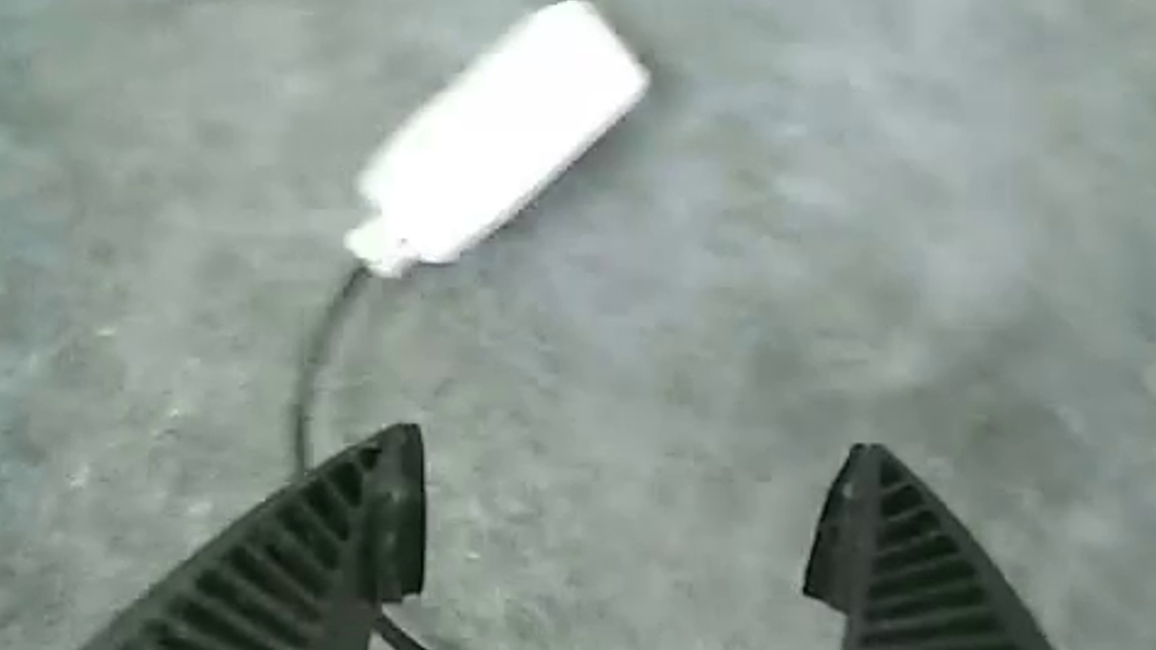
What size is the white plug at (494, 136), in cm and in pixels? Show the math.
Real size ≈ 6.4 cm
Edges: (358, 257), (612, 34)
Apparent size = √((612 - 358)² + (257 - 34)²) = 338 px
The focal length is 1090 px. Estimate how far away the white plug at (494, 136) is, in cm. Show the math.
Distance = focal length · real size / apparent size = 1090 · 6.4 / 338 = 20.6 cm
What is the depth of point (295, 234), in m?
0.211
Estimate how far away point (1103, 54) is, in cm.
21.7
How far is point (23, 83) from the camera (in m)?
0.206
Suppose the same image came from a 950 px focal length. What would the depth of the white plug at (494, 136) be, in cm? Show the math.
Distance = focal length · real size / apparent size = 950 · 6.4 / 338 = 18.0 cm
